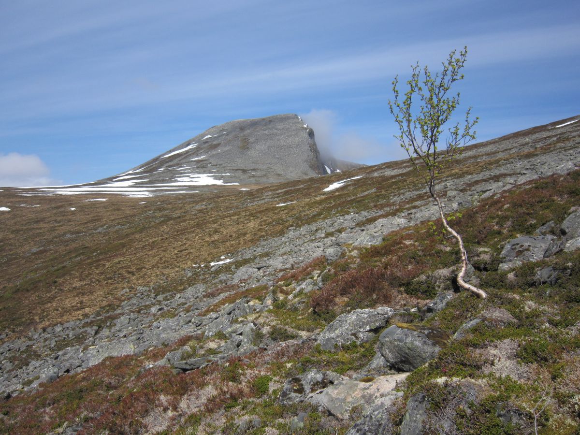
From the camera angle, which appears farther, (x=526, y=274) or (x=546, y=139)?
(x=546, y=139)

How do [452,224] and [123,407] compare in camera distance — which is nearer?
[123,407]

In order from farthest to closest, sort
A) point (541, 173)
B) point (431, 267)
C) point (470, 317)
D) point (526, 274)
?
point (541, 173) → point (431, 267) → point (526, 274) → point (470, 317)

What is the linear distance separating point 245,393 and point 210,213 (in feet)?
200

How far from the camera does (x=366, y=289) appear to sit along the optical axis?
627 inches

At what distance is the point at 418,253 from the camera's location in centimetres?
1762

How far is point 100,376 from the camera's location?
1744 centimetres

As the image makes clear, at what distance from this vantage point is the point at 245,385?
36.0 ft

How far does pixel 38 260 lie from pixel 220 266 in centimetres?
3736

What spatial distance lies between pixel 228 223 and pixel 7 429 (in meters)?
41.8

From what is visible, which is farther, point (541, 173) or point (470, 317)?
point (541, 173)

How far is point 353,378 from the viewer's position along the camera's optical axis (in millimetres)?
9508

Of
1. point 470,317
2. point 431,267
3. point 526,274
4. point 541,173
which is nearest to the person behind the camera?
point 470,317

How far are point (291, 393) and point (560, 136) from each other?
6885cm

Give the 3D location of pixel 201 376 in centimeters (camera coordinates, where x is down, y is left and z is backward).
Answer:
(620, 345, -1225)

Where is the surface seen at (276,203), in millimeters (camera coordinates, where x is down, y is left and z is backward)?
(-2920, 2920, -66438)

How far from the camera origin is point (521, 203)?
18297 mm

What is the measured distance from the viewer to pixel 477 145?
79.1m

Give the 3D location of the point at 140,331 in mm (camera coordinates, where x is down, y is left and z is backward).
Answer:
(9078, 11930, -25000)

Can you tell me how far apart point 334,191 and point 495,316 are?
191 ft

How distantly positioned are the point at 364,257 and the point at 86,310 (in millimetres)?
29826

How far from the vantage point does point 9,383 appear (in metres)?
22.4

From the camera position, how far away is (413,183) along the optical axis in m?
51.2
